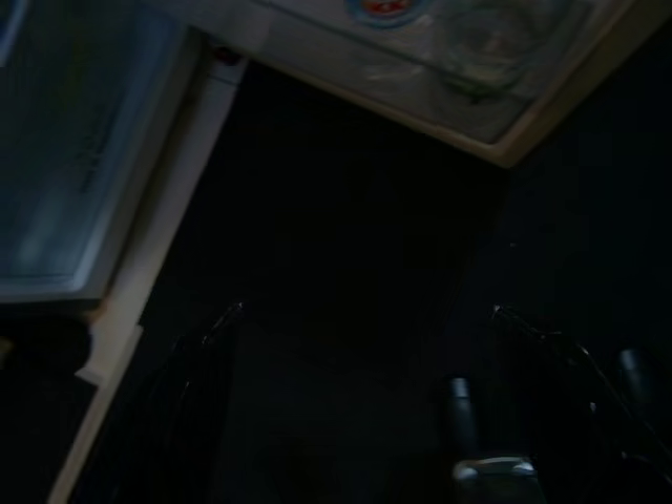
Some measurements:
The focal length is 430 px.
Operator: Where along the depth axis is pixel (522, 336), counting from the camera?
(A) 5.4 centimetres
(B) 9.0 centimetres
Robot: B
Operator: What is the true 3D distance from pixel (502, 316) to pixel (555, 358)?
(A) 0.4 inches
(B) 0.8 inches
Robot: B
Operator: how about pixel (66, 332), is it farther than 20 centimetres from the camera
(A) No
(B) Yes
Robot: B
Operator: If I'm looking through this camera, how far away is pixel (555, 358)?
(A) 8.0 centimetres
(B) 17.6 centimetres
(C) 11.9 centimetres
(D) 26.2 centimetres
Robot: A
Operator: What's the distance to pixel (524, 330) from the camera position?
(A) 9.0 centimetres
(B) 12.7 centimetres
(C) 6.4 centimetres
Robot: A
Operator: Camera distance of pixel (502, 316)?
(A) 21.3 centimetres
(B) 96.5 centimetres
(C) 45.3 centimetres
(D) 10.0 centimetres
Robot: D
